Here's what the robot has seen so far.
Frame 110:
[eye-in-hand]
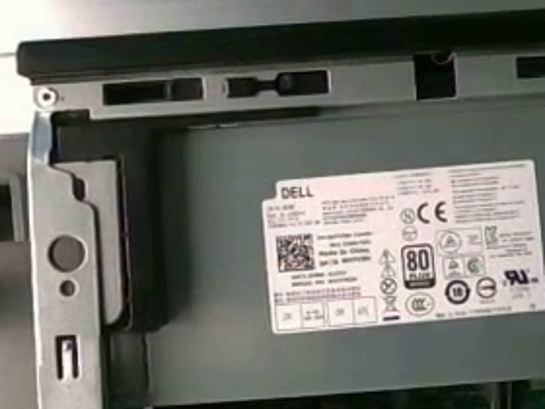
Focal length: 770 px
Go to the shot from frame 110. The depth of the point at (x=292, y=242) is 216 mm.
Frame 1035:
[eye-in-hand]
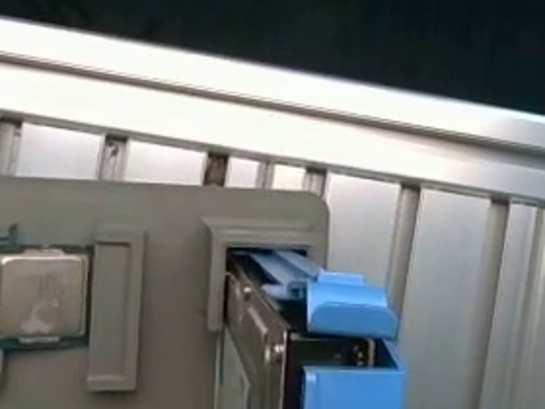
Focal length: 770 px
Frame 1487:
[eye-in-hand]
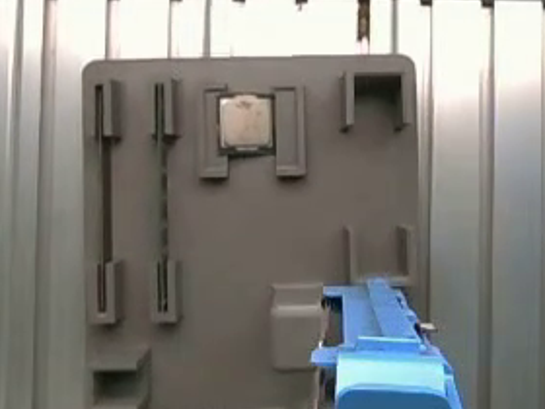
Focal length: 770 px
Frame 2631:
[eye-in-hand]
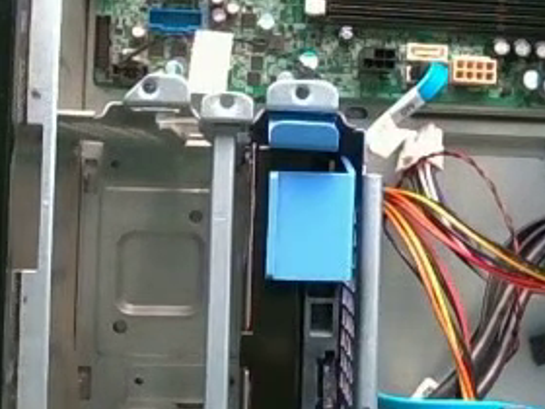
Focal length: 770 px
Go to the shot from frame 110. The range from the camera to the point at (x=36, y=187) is 205 mm.
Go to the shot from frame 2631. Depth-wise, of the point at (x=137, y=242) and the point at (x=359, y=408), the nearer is the point at (x=359, y=408).
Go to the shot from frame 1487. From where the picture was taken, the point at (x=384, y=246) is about 472 mm away.
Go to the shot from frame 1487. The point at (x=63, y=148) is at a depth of 494 mm.
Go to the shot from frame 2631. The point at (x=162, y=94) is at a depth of 180 mm.
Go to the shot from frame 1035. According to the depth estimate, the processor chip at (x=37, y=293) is 289 mm from the camera.
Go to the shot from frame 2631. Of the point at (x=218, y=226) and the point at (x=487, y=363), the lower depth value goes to the point at (x=218, y=226).
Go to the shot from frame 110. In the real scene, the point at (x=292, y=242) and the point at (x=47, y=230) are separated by 65 mm, point to point.
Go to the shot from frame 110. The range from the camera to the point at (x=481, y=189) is 213 mm.
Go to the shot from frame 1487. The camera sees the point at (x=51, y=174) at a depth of 495 mm.
